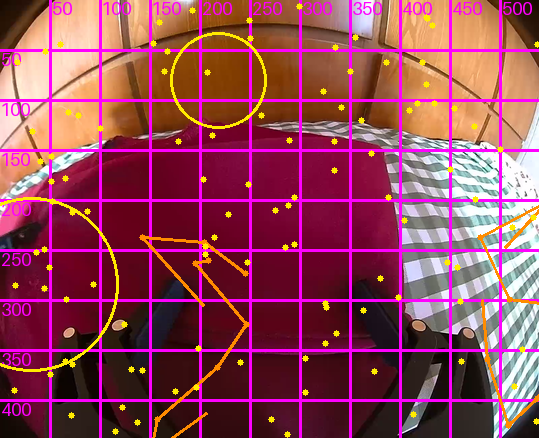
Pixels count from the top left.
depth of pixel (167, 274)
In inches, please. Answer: 4.1 inches
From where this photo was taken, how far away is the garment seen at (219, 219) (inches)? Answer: 4.5 inches
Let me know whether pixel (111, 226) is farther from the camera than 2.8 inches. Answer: yes
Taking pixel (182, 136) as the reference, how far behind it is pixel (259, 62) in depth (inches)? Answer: 2.8 inches
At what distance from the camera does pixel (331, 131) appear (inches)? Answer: 8.9 inches
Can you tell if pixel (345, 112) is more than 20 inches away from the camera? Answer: no
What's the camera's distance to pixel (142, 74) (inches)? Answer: 8.5 inches
